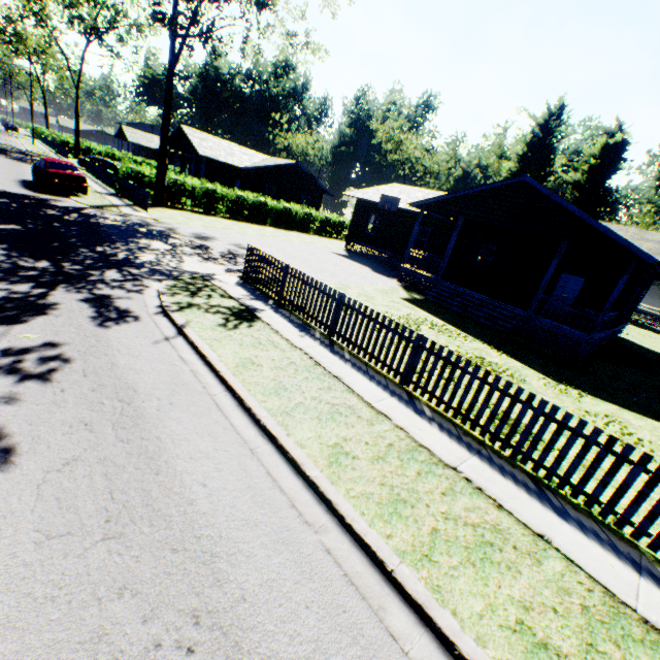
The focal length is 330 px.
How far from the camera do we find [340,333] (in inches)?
339

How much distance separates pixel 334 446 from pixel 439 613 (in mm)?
2198

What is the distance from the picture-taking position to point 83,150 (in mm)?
47906

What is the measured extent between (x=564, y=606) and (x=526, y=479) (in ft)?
6.72

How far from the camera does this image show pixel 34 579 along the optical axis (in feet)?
8.52

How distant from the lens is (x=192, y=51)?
18828 mm

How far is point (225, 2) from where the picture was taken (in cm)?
1961

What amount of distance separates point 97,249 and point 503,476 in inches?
501

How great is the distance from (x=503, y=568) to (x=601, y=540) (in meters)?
1.93

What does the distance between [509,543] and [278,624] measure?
2894mm

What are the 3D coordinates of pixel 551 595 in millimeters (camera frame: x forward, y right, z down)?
(3510, 2353, 2824)

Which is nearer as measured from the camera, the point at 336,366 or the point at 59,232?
the point at 336,366

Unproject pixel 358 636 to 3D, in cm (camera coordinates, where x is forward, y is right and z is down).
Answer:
(282, 24, 262)

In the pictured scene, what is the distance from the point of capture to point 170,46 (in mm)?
21234

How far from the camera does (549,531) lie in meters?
4.36

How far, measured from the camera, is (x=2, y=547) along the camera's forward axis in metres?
2.73

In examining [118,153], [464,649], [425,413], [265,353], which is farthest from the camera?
[118,153]

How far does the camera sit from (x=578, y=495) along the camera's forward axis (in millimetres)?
5125

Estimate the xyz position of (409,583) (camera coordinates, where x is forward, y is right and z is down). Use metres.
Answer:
(3.24, 0.78, 2.48)

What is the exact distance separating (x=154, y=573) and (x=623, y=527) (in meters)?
6.10

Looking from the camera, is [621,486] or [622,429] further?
[622,429]

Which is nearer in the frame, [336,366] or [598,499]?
[598,499]

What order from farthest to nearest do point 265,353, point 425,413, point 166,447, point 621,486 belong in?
point 265,353, point 425,413, point 621,486, point 166,447
